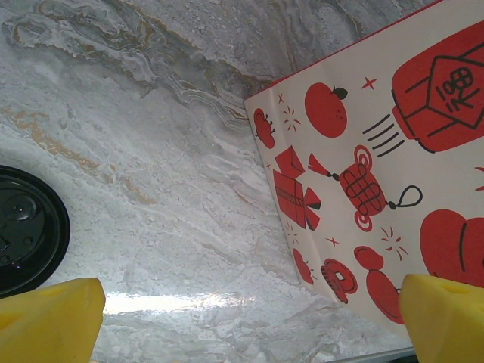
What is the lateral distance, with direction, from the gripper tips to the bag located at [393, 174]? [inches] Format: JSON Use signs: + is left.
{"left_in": -3.3}
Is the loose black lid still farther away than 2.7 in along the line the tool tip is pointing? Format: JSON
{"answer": true}
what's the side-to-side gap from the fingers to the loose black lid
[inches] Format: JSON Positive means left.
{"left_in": 6.2}
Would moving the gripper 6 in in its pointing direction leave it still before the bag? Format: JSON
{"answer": false}
